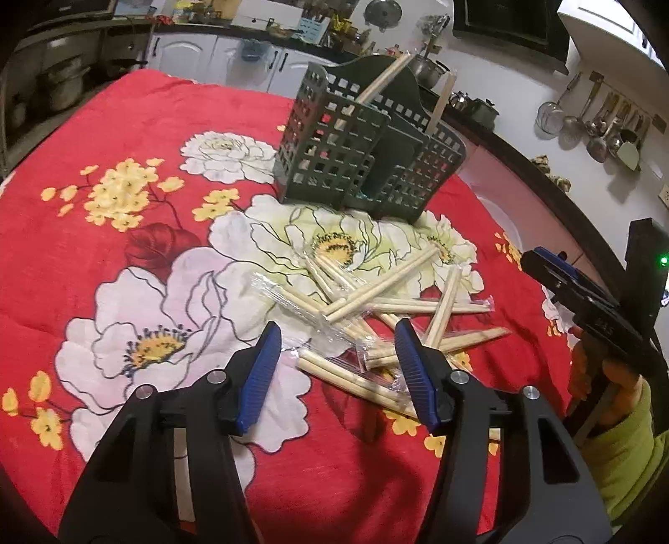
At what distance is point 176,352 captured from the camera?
0.345ft

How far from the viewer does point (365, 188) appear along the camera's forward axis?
0.26 m

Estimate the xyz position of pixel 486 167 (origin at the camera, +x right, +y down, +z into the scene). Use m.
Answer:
(0.385, -0.251, 0.535)

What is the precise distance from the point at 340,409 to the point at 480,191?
63.1cm

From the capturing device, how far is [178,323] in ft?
0.38

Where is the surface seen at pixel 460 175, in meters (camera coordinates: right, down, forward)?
(0.346, -0.249, 0.618)

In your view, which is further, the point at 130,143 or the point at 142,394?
the point at 130,143

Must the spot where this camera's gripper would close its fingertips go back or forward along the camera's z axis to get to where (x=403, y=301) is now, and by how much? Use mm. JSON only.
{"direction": "forward", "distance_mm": 61}

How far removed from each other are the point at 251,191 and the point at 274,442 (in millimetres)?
193

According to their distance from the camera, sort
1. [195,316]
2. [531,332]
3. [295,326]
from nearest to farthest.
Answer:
[195,316], [295,326], [531,332]

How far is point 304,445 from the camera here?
102 mm

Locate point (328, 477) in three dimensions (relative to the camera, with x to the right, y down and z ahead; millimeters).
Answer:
(-3, 101, 93)

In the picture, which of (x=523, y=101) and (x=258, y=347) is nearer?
(x=258, y=347)

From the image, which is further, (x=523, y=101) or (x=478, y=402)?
(x=523, y=101)

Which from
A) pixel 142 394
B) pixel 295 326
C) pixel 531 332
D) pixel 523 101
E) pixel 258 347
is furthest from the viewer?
pixel 523 101

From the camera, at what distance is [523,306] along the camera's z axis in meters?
0.30

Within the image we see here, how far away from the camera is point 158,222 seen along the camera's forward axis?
0.15 metres

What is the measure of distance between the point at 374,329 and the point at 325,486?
105 millimetres

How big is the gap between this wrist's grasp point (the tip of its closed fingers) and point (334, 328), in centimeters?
1.6

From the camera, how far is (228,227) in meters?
0.17

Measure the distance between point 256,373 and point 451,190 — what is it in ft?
1.58

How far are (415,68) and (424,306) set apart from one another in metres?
1.45

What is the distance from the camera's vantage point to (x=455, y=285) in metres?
0.24

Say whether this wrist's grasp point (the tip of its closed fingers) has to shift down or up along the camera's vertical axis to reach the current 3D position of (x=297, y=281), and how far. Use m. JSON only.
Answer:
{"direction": "up", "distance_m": 0.025}

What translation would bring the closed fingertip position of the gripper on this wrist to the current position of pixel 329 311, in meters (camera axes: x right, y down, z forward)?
(-0.002, -0.009, 0.016)

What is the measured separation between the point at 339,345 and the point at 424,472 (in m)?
0.10

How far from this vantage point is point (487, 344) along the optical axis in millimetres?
210
